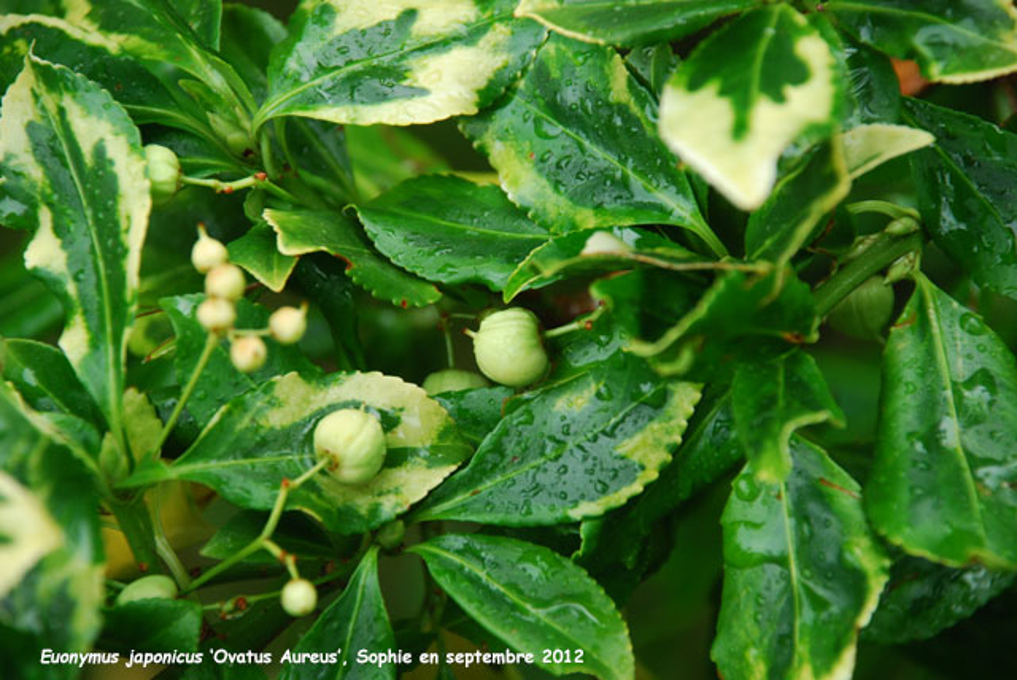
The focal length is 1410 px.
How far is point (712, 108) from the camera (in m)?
0.142
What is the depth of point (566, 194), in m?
0.177
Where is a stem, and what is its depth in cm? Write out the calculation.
Position in the image: (264, 531)
Opposite edges: (185, 593), (326, 458)
Apparent span = √((326 − 185)² + (593 − 458)²) = 195 px
True span ≈ 2.2 cm
Distance from the camera = focal length × true span / apparent span = 1410 × 2.2 / 195 = 15.9 cm
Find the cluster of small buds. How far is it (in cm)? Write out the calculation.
Position in the image: (226, 307)
Opposite edges: (194, 243), (267, 358)
Apparent span = √((267 − 194)² + (358 − 243)²) = 136 px
True span ≈ 1.5 cm
Distance from the camera = focal length × true span / apparent span = 1410 × 1.5 / 136 = 15.6 cm
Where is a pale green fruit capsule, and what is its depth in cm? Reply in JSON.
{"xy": [510, 347], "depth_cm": 17.5}
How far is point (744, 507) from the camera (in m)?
0.169
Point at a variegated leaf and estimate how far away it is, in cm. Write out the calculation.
Position in the image: (288, 450)
Opposite edges: (126, 482), (466, 444)
Apparent span = √((466 − 126)² + (482 − 444)²) = 342 px
True span ≈ 4.0 cm
Distance from the camera = focal length × true span / apparent span = 1410 × 4.0 / 342 = 16.5 cm
